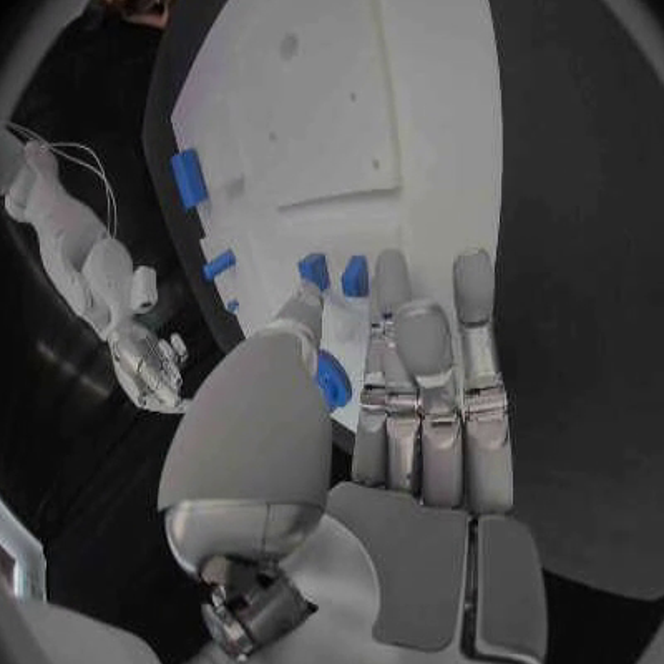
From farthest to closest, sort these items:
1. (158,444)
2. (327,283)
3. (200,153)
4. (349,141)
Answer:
(158,444)
(200,153)
(327,283)
(349,141)

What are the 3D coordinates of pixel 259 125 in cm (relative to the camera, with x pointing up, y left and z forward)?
(12.8, 5.7, 14.2)

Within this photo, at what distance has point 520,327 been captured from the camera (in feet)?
0.316

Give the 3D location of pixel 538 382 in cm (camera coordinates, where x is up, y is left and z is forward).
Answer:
(-2.2, -12.7, 9.8)

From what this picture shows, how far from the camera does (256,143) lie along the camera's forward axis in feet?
0.506

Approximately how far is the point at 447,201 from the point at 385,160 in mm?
35

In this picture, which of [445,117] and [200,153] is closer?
[445,117]

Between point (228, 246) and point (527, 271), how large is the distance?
296 millimetres

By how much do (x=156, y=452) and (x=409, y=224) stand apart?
131.7cm

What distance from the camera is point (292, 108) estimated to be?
0.118 m

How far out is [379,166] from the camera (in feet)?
0.339

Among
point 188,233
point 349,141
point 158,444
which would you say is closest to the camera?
point 349,141

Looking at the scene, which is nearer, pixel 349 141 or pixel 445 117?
pixel 445 117

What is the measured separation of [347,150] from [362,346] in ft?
0.396

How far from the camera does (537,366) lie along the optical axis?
0.096 metres

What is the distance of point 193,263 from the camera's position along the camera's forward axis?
18.30 inches

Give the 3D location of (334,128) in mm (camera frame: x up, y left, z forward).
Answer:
(92, 0, 108)

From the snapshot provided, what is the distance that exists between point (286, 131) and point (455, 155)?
0.108 meters

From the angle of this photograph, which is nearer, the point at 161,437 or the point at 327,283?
the point at 327,283

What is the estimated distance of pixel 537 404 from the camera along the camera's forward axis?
103 millimetres

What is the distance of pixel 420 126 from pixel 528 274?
79 mm

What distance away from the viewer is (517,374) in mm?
107

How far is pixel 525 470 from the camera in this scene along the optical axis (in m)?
0.125
